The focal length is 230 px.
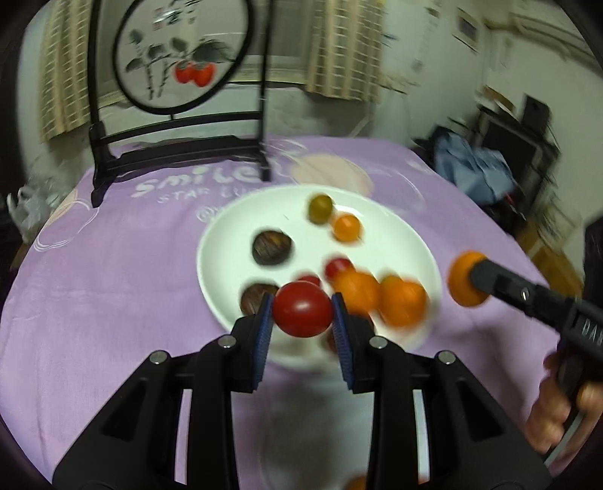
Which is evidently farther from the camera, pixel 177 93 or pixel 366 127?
pixel 366 127

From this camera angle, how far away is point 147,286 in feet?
0.667

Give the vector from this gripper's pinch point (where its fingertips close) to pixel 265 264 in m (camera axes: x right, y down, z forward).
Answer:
(-0.036, -0.009, 0.102)

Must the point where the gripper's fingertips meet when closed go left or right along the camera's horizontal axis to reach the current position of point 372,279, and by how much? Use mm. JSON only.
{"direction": "right", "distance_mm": 62}

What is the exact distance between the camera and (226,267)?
0.227 meters

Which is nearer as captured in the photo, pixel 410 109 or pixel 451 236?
pixel 451 236

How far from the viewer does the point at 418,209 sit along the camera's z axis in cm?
36.5

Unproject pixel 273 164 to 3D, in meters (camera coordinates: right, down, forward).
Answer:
(-0.056, -0.148, 0.442)

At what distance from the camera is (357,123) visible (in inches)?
42.27

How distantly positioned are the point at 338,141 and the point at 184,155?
0.373 metres

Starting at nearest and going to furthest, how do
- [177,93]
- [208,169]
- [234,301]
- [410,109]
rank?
[234,301] → [177,93] → [208,169] → [410,109]

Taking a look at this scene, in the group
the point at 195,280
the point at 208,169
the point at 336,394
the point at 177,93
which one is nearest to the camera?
the point at 336,394

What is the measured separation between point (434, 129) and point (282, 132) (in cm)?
81.8

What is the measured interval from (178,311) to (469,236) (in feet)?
1.424

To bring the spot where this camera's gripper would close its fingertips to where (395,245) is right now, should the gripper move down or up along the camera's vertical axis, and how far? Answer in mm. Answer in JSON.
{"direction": "up", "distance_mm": 27}

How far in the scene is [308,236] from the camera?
29.0 centimetres

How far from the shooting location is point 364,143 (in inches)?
22.57

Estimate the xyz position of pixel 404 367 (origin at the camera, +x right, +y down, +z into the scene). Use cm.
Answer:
(3.3, 4.1, 6.1)

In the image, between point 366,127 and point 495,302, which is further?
point 366,127

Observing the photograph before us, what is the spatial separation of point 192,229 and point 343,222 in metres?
0.190

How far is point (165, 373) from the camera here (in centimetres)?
5.5

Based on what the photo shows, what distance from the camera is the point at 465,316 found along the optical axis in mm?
211

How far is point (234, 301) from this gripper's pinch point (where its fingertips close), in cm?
9.3

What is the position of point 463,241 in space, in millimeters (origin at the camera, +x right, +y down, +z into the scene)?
(266, 4, 313)

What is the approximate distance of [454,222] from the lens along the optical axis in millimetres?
350

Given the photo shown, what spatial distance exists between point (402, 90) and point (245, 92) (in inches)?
32.85

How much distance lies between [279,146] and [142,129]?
310 mm
